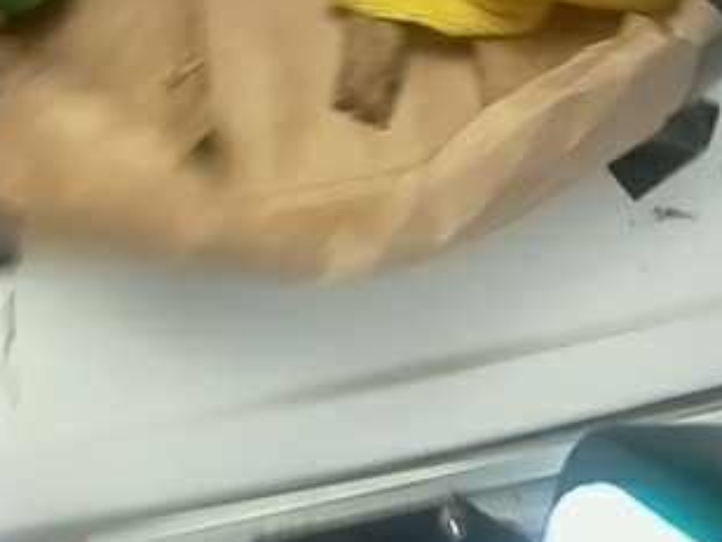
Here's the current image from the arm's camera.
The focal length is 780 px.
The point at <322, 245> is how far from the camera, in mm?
163 millimetres.
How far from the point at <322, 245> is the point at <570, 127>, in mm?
61 millimetres.
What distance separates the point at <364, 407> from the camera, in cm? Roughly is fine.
27 centimetres.
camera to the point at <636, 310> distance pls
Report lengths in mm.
282 millimetres.
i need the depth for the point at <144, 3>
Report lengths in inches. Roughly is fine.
10 inches.
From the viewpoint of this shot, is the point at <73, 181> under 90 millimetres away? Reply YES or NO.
NO.
